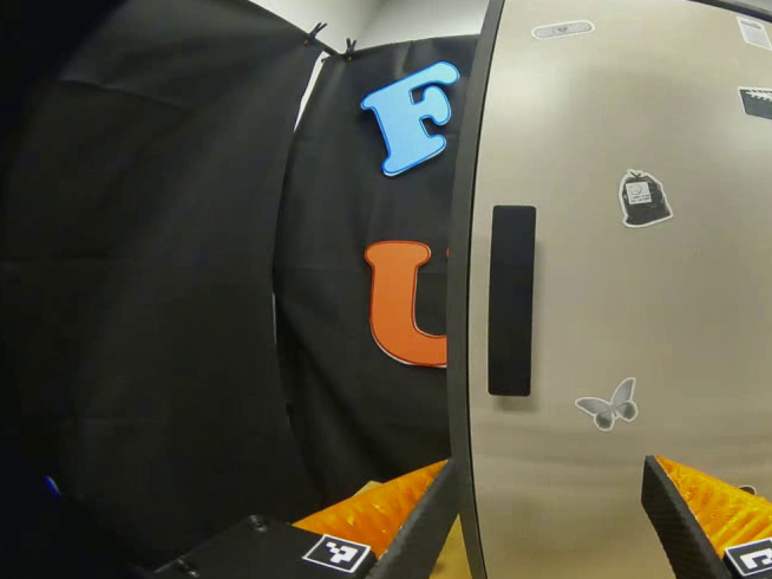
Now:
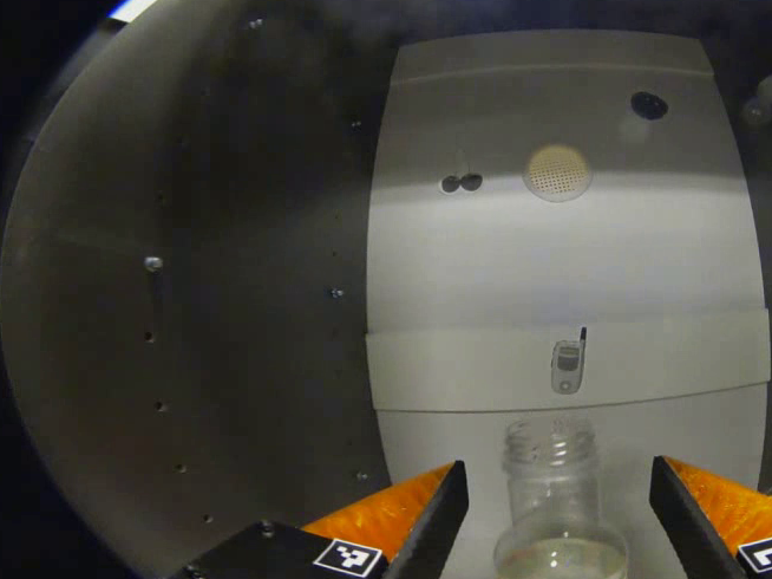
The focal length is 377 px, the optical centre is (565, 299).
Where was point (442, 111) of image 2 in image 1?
hidden
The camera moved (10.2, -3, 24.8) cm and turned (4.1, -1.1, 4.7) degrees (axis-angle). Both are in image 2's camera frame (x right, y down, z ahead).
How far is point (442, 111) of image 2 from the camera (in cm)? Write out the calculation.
In image 1: hidden, so can't triangulate
Depth ~ 32.2 cm
